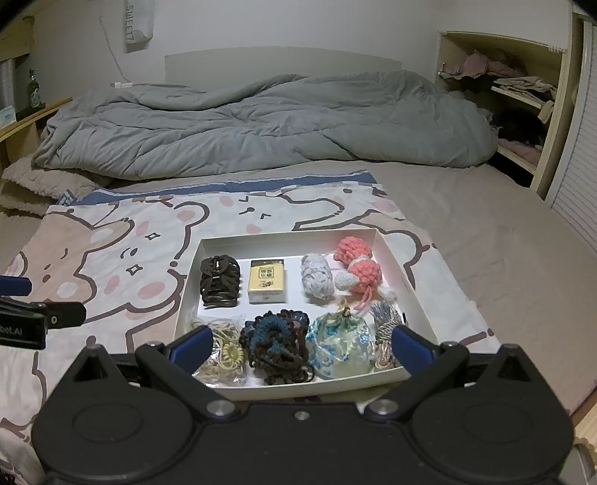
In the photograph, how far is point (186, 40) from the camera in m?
0.891

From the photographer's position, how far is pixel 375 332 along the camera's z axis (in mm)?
371

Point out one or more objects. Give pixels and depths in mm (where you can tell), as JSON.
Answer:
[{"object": "grey duvet", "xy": [261, 123], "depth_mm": 857}, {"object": "floral pouch", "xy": [340, 343], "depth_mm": 327}, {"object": "white tray", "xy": [392, 271], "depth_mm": 434}, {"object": "dark crocheted scrunchie", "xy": [276, 340], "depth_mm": 306}, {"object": "striped twist", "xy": [386, 325]}, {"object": "yellow box", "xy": [267, 281], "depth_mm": 409}]

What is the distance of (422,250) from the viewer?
1.598 feet

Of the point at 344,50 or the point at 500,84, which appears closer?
the point at 500,84

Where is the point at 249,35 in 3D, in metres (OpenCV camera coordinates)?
(-0.252, -1.025, 0.949)

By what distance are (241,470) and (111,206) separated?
769 millimetres

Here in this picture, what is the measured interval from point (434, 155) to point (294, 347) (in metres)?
0.905

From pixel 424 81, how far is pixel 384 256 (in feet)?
3.650

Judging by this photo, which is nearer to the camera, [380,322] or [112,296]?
[380,322]

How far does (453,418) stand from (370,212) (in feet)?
1.916

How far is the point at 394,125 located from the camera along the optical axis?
2.999 feet

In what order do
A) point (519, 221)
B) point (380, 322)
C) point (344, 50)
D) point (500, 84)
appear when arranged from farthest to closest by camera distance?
point (344, 50), point (500, 84), point (519, 221), point (380, 322)

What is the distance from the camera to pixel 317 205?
627mm

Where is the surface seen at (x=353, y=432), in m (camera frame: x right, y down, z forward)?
(0.010, 0.035, 0.048)

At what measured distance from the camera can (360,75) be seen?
99.7 centimetres

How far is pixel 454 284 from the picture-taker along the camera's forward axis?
1.397 ft

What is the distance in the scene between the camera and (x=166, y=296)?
16.15 inches
